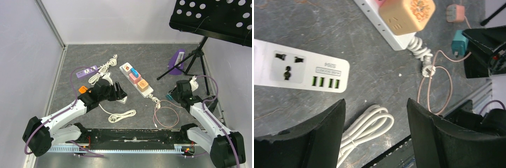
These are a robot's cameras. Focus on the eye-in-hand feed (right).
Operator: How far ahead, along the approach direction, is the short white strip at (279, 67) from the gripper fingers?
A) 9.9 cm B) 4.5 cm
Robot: B
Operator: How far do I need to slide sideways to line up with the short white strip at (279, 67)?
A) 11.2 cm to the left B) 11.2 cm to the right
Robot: A
